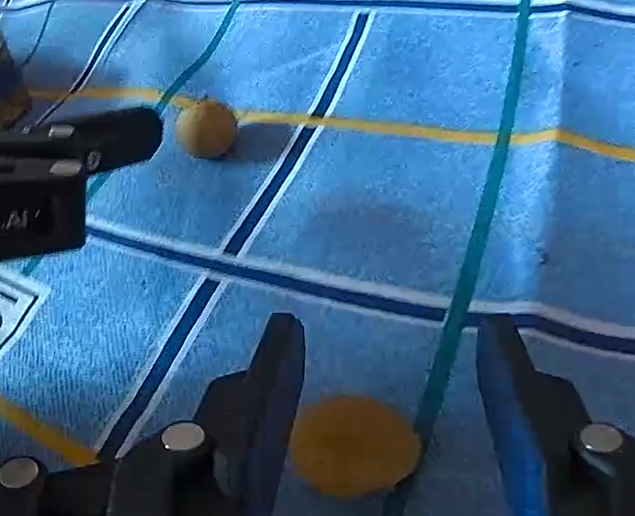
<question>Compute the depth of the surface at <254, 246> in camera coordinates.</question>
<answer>19.0 centimetres</answer>
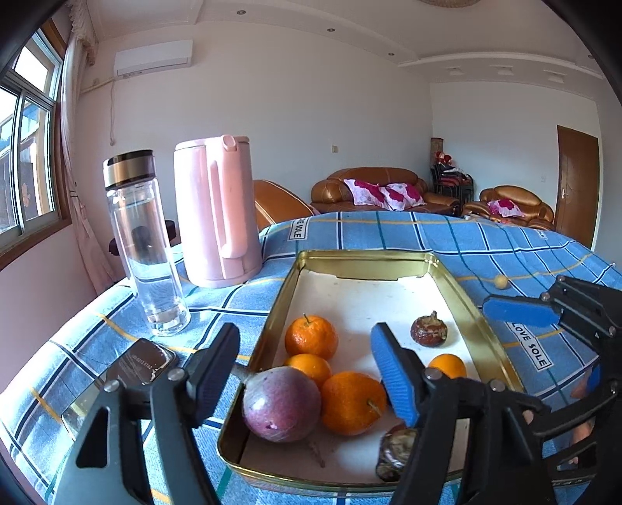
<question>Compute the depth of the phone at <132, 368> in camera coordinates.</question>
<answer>18.0 centimetres</answer>
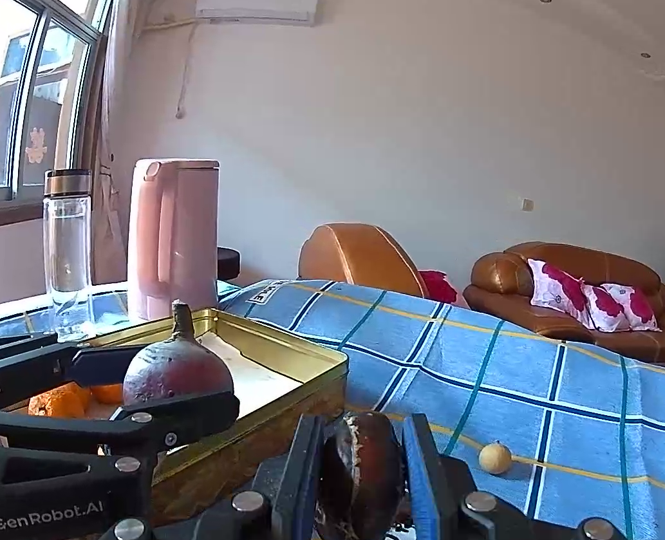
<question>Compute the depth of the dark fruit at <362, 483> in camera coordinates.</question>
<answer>9.1 centimetres</answer>
